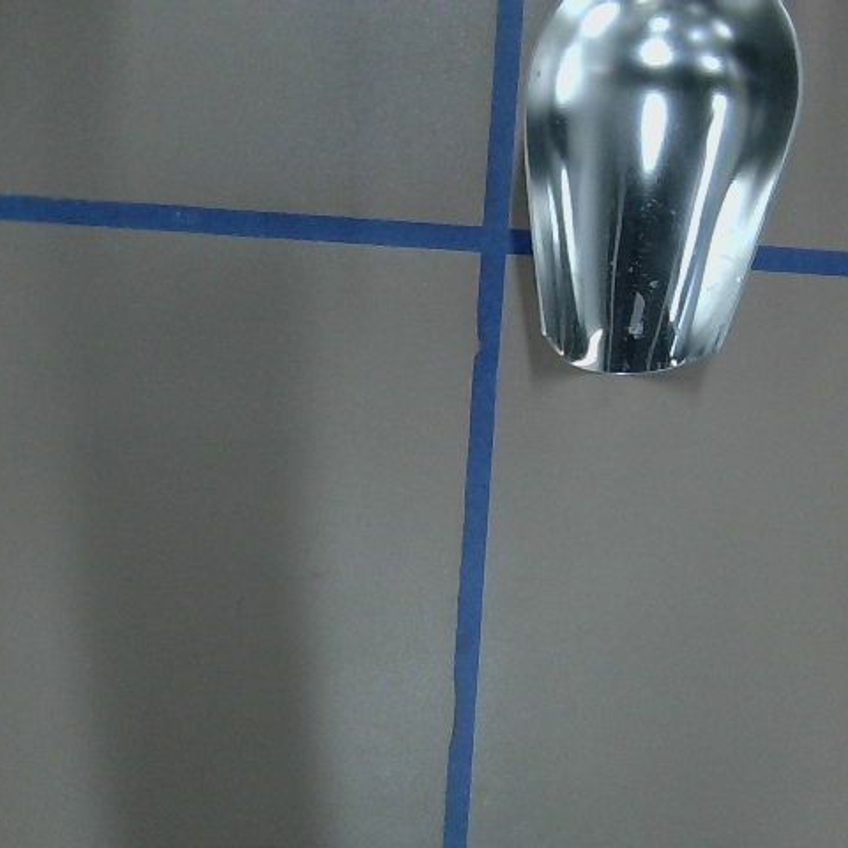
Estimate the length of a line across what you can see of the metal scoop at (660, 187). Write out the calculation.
True size ≈ 9.0 cm
Opposite edges: (527, 187), (774, 187)
Size in pixels = 774 − 527 = 247 px
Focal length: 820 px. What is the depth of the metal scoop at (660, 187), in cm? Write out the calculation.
Distance from the camera = focal length × true size ÷ size in pixels = 820 × 9.0 ÷ 247 = 29.9 cm
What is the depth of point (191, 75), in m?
0.311
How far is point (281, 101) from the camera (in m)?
0.313
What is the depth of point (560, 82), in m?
0.295
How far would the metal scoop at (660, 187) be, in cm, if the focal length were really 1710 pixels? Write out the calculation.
Distance from the camera = focal length × true size ÷ size in pixels = 1710 × 9.0 ÷ 247 = 62.3 cm
